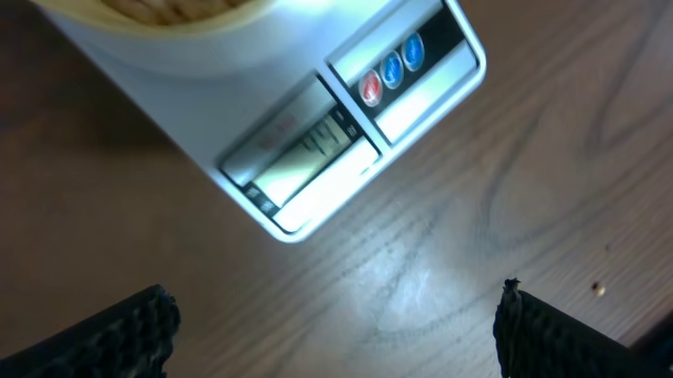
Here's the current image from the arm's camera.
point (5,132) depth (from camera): 16.8 centimetres
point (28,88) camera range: 16.6 centimetres
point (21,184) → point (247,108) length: 12.4 centimetres
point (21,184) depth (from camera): 17.3 centimetres
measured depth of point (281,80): 16.3 centimetres
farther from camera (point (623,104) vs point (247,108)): point (623,104)
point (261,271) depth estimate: 20.2 centimetres
